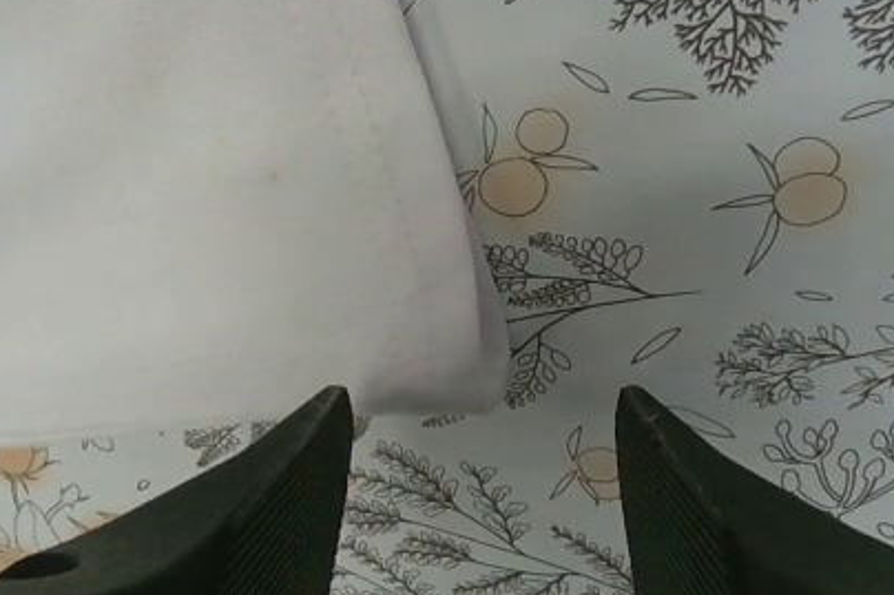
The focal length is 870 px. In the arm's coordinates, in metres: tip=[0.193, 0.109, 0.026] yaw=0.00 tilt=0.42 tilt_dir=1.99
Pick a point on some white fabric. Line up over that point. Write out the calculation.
White fabric: at (118, 175)
Spot straight below the gripper: (497, 361)
Offset right in the image ≈ -0.069 m
Offset up in the image ≈ 0.033 m
Image right, in the arm's axes = (cos(yaw), sin(yaw)) = (cos(0.00), sin(0.00)) = (1.000, 0.000)
Image up, in the arm's axes = (-sin(yaw), cos(yaw)) = (0.000, 1.000)
Move = offset right × image right + offset up × image up = -0.069 × (1.000, 0.000) + 0.033 × (0.000, 1.000) = (-0.069, 0.033) m
Target = tip + move = (0.193, 0.109) + (-0.069, 0.033) = (0.124, 0.142) m
Length of the move = √((-0.069)² + 0.033²) = 0.076 m
Already lined up (within 0.02 m)? 0.076 ≥ 0.02, so no
